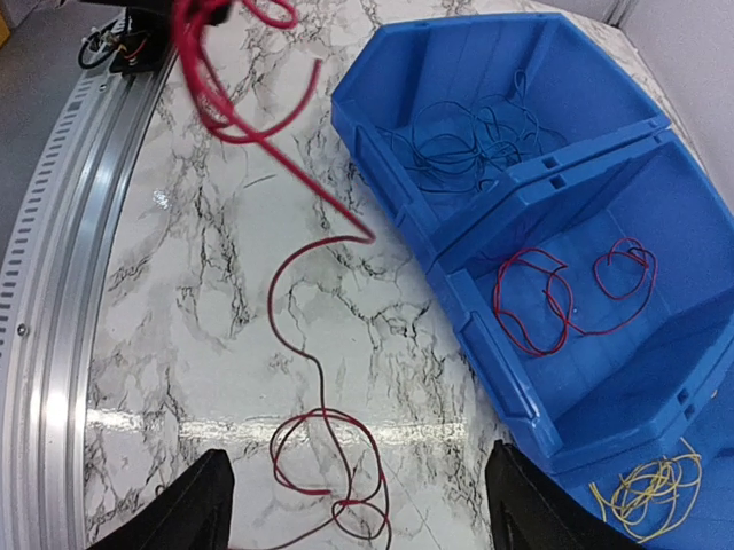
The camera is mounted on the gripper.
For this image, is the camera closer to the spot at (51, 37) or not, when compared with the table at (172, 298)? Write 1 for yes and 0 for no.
0

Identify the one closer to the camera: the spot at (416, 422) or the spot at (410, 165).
spot at (416, 422)

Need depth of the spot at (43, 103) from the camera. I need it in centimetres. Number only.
34.1

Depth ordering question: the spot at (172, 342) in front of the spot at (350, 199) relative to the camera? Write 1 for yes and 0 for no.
1

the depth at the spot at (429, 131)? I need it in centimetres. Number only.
34.4

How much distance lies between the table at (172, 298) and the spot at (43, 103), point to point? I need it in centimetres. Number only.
33.7

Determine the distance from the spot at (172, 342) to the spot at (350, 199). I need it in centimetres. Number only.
17.4

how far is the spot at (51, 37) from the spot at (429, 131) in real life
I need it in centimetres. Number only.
57.5

